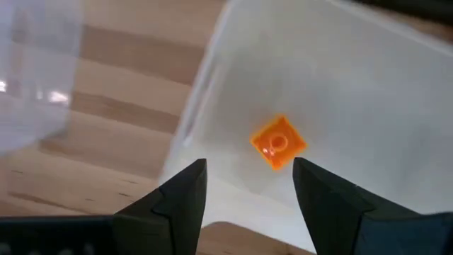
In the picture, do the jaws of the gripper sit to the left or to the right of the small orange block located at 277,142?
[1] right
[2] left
[2]
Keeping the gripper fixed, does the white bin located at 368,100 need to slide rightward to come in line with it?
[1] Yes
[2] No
[2]
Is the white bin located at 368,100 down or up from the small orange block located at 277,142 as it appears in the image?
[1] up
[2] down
[1]
